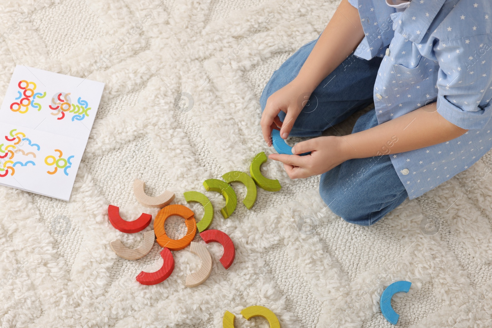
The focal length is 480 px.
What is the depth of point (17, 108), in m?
0.881
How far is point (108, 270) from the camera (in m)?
0.798
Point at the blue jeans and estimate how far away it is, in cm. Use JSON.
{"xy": [329, 109], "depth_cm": 83.5}
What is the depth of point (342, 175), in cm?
80.9
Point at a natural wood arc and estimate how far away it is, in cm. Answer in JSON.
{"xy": [204, 267], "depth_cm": 78.7}
